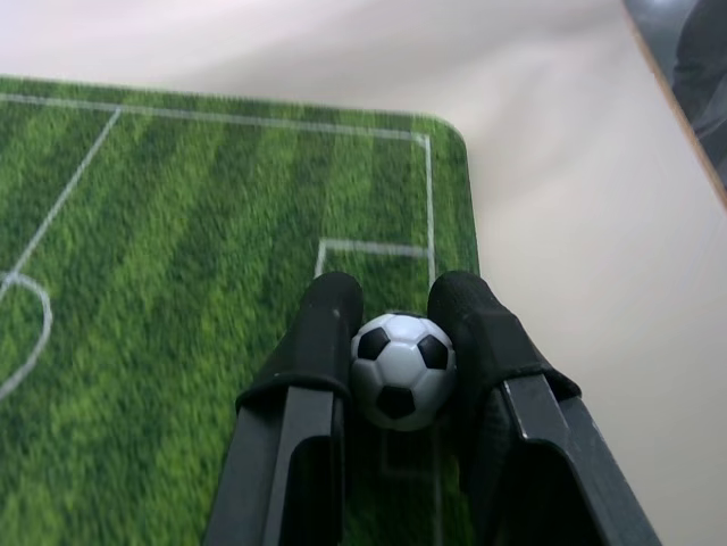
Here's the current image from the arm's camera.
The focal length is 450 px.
(1) What's the camera depth reading for point (201, 506) in meters?
Solution: Approx. 0.080 m
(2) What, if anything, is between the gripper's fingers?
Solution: A small black and white soccer ball.
(3) What depth does the camera see point (286, 393) at in meters?
Solution: Approx. 0.062 m
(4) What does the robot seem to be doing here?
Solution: It seems to be picking up or placing a small toy ball on a mat printed like a sports field.
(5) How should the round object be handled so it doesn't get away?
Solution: Grip it gently around its middle so it doesn't roll.
(6) Could you estimate how far the ball at (400, 370) is from the camera in meters?
Solution: Approx. 0.077 m
(7) Give me the range from the camera to point (176, 363). Answer in meters.
Solution: Approx. 0.097 m
